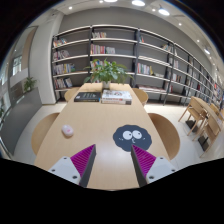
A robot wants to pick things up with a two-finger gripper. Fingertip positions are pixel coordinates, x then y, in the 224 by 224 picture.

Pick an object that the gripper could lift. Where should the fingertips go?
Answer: [[62, 134], [74, 128]]

